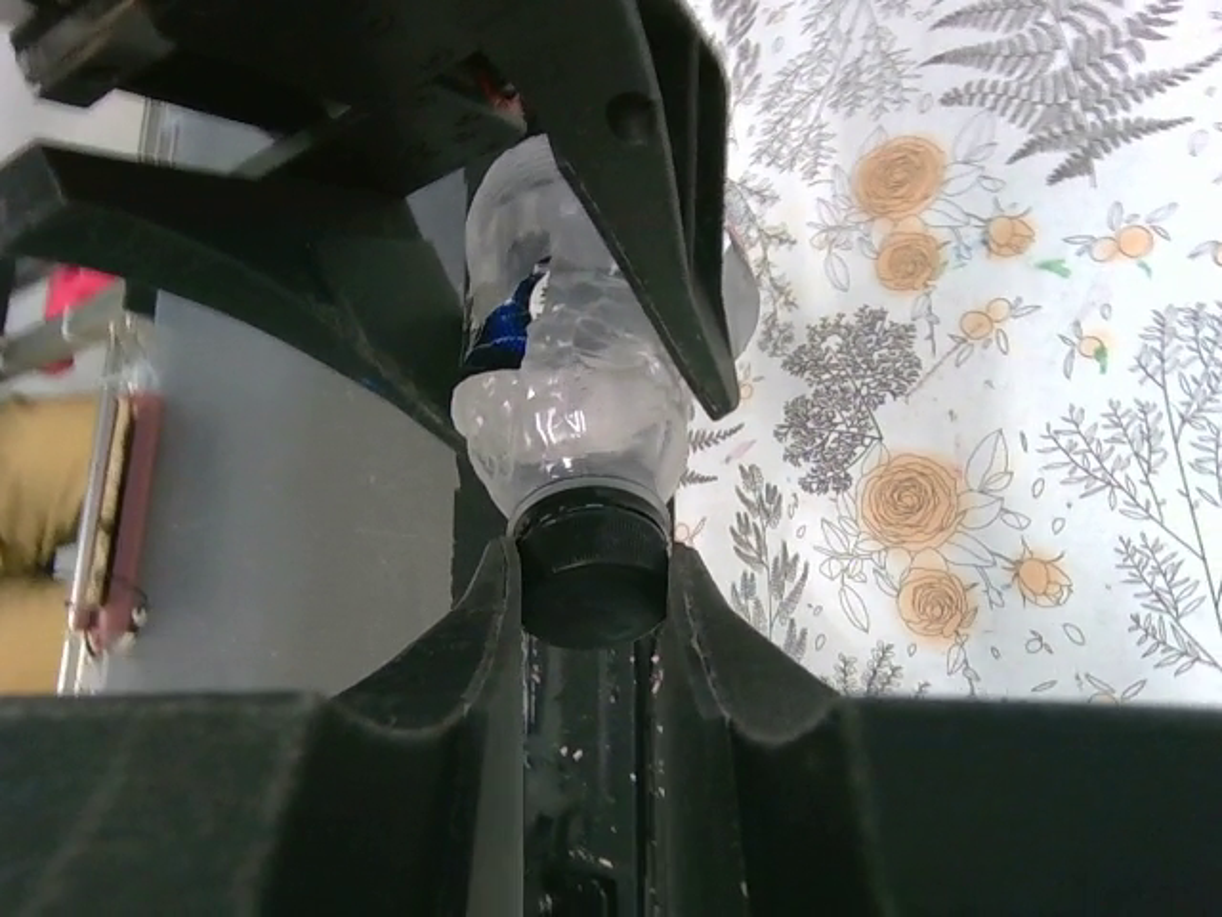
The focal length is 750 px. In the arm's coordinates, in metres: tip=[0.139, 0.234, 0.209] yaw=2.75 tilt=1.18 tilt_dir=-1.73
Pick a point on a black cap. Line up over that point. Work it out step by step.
Black cap: at (592, 543)
Going straight down, the gripper lands at: (604, 563)
Gap right in the picture ≈ 0.006 m
Gap up in the picture ≈ 0.003 m
Picture right, in the arm's axes = (cos(yaw), sin(yaw)) = (cos(2.75), sin(2.75)) = (-0.924, 0.382)
Picture up, in the arm's axes = (-sin(yaw), cos(yaw)) = (-0.382, -0.924)
Move = gap right * picture right + gap up * picture up = 0.006 * (-0.924, 0.382) + 0.003 * (-0.382, -0.924) = (-0.007, 0.000) m
Target = tip + move = (0.139, 0.234) + (-0.007, 0.000) = (0.132, 0.234) m
Length of the move = sqrt((-0.007)^2 + 0.000^2) = 0.007 m
Lined up before moving (within 0.02 m)? 0.007 < 0.02, so yes
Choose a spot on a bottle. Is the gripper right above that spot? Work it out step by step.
Bottle: at (569, 409)
Going straight down, the gripper lands at: (604, 563)
Gap right in the picture ≈ -0.003 m
Gap up in the picture ≈ 0.030 m
Picture right, in the arm's axes = (cos(yaw), sin(yaw)) = (cos(2.75), sin(2.75)) = (-0.924, 0.382)
Picture up, in the arm's axes = (-sin(yaw), cos(yaw)) = (-0.382, -0.924)
Move = gap right * picture right + gap up * picture up = -0.003 * (-0.924, 0.382) + 0.030 * (-0.382, -0.924) = (-0.009, -0.029) m
Target = tip + move = (0.139, 0.234) + (-0.009, -0.029) = (0.130, 0.205) m
Length of the move = sqrt((-0.009)^2 + (-0.029)^2) = 0.030 m
Lined up (within 0.02 m)? 0.030 >= 0.02, so no
